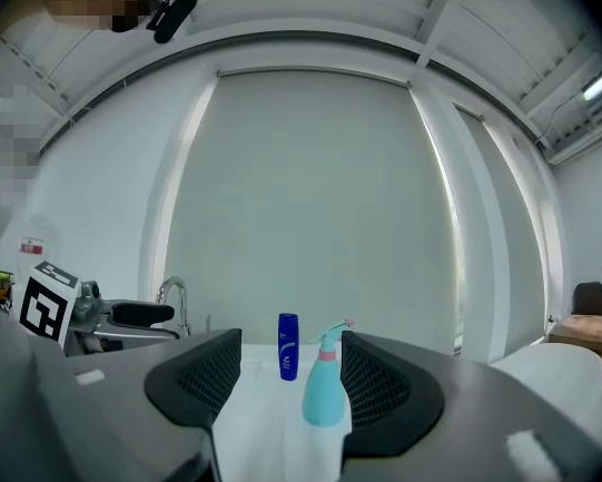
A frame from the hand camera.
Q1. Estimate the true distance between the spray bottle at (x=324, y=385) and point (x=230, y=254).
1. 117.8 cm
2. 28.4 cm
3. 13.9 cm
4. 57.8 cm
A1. 4

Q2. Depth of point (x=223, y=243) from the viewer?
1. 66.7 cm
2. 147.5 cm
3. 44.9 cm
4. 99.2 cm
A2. 1

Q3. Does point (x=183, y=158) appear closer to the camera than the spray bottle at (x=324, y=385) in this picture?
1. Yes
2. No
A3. 2

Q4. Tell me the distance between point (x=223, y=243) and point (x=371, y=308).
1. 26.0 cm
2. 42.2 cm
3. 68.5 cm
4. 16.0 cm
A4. 3

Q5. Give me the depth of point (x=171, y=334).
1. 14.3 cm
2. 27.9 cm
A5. 1

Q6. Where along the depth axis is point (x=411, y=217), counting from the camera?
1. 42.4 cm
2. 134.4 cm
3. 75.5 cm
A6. 3

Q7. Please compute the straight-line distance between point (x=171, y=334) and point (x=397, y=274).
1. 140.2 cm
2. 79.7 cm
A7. 2

